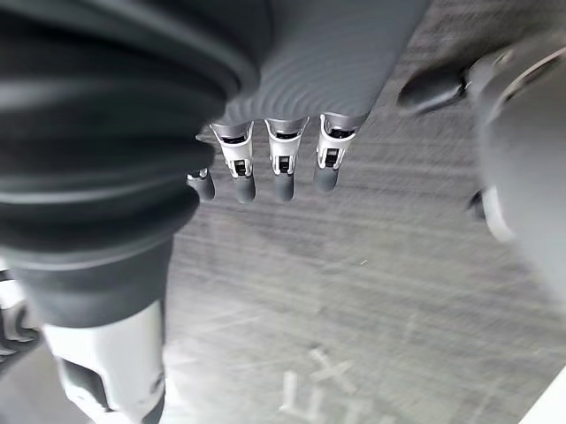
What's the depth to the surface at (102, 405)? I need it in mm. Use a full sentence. The range from the camera to the surface at (102, 405) is 66 millimeters.
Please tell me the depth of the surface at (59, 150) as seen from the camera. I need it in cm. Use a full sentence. The distance from the camera to the surface at (59, 150) is 4.2 centimeters.
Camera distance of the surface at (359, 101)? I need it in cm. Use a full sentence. The surface at (359, 101) is at a depth of 9.5 centimeters.
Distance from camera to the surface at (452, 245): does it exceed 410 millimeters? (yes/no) yes
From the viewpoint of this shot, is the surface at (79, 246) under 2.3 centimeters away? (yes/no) no
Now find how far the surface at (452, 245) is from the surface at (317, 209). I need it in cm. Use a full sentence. The Euclidean distance from the surface at (317, 209) to the surface at (452, 245) measures 33.6 centimeters.
